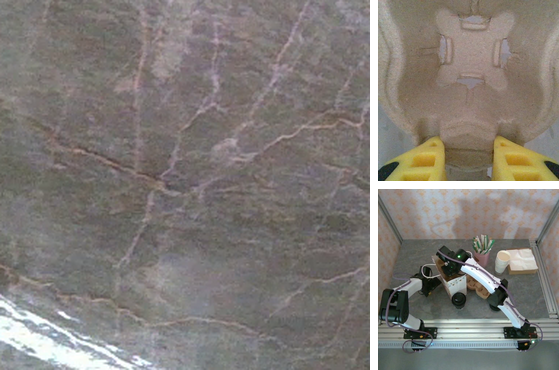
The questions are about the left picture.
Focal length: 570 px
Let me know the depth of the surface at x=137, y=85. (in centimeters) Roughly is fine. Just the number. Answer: 9
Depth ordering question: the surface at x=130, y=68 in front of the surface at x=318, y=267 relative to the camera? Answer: yes
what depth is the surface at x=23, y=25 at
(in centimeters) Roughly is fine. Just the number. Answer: 8
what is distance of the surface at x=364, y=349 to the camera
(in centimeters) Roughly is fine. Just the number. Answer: 12
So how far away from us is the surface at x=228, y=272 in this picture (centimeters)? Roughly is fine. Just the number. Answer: 10
